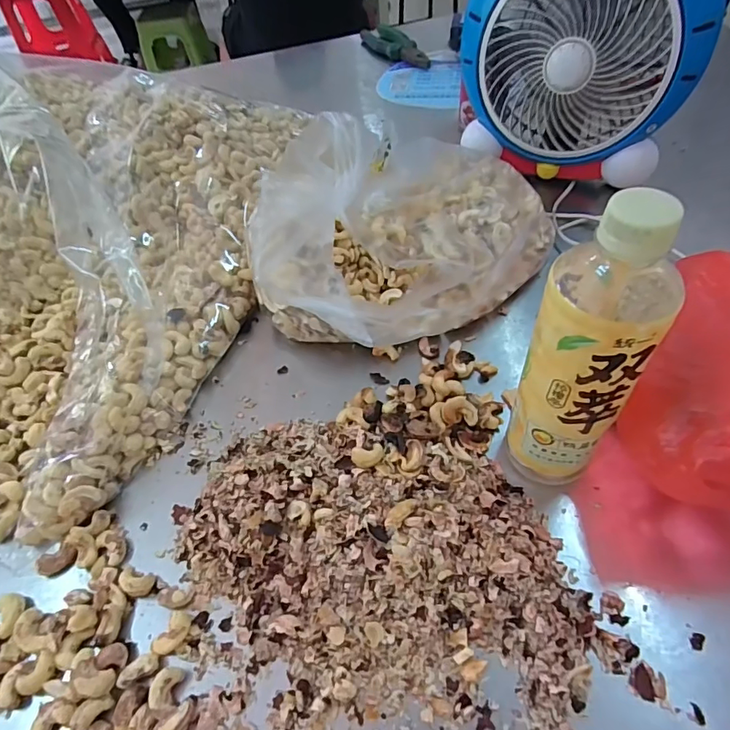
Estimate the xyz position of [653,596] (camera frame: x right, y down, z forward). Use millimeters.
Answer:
(181, 145, 303)

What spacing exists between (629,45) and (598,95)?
0.160 ft

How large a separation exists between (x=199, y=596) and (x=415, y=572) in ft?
0.481

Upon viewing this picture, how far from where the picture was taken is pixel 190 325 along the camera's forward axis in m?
0.450

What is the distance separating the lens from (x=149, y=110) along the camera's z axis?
1.930ft

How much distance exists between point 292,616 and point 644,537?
0.870ft

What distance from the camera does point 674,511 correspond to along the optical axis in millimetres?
360

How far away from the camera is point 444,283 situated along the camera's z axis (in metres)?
0.432

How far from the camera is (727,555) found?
331 mm

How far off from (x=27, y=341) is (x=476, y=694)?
47.8 centimetres

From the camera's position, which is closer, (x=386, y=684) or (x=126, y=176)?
(x=386, y=684)

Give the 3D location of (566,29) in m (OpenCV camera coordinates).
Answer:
(0.203, -0.339, 0.487)

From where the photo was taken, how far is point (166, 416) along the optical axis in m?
0.408

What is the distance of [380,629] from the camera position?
0.292m

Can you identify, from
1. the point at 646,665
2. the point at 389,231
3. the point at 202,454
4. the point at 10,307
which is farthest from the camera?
the point at 10,307

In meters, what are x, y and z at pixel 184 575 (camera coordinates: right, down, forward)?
(-0.125, 0.146, 0.335)

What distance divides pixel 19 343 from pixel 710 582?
0.608 metres

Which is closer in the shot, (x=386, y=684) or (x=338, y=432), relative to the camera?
(x=386, y=684)

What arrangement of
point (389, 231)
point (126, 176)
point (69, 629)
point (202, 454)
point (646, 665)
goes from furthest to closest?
point (126, 176) → point (389, 231) → point (202, 454) → point (69, 629) → point (646, 665)

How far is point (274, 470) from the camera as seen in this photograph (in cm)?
36.3

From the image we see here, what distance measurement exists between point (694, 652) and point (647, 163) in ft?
1.582

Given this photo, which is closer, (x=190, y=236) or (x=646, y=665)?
(x=646, y=665)

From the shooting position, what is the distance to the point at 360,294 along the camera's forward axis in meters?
0.428
